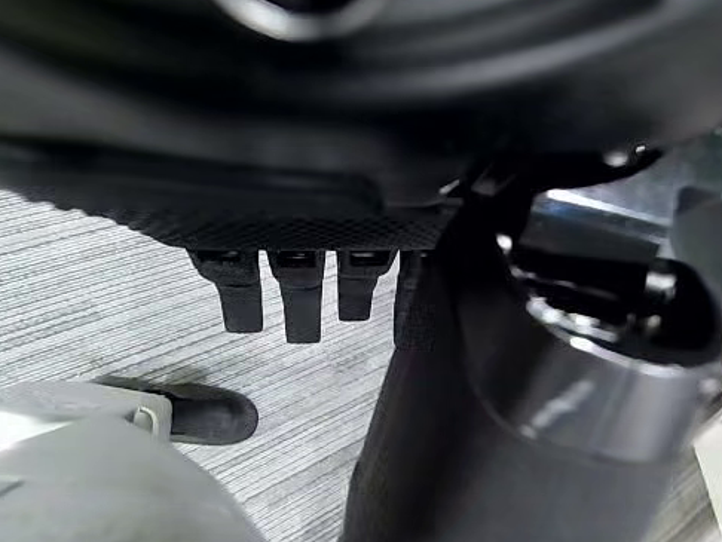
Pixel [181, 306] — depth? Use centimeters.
55.8

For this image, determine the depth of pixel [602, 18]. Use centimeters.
4.8

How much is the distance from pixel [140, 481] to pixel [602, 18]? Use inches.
6.8

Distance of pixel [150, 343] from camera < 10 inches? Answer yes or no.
no

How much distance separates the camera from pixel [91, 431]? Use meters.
0.200

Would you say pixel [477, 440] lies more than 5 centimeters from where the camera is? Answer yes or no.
yes

